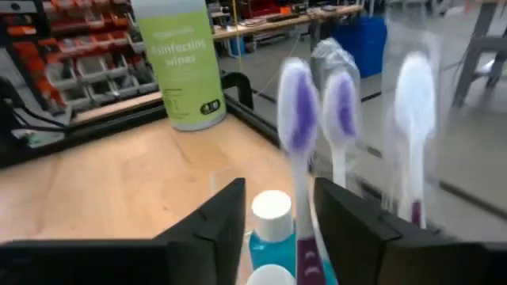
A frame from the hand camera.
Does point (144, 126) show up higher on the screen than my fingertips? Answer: Yes.
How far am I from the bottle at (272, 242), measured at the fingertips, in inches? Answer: I estimate 2.1 in.
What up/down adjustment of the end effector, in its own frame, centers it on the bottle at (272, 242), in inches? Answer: Go 1.9 in down.
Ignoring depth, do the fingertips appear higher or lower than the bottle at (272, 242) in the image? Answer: In the image, the fingertips appear higher than the bottle at (272, 242).
